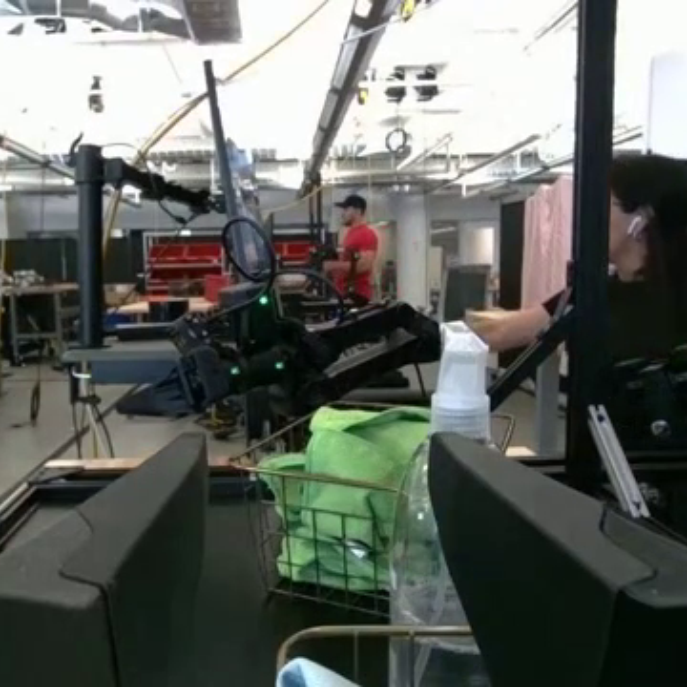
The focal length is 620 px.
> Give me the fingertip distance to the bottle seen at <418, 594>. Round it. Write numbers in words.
twenty-seven centimetres
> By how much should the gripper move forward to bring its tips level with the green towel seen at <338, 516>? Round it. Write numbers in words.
thirty-five centimetres
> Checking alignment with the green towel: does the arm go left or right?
right
